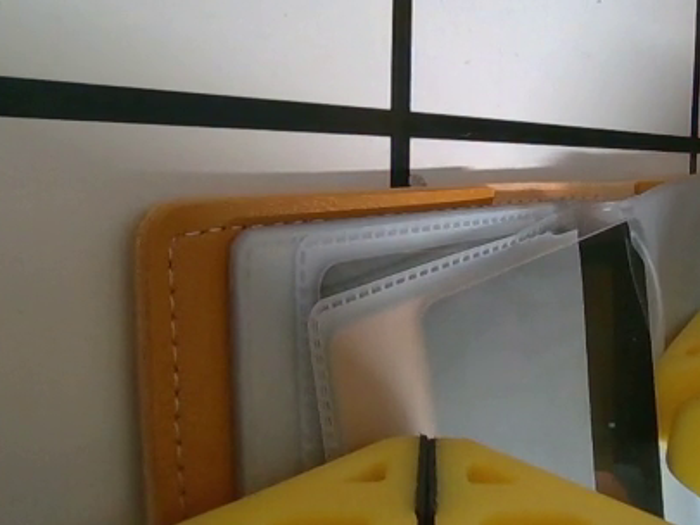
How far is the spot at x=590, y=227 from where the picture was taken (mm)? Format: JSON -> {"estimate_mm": 123}
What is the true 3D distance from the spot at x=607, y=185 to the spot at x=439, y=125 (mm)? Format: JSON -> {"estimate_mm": 48}
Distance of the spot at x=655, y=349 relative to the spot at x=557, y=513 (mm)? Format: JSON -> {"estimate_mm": 82}
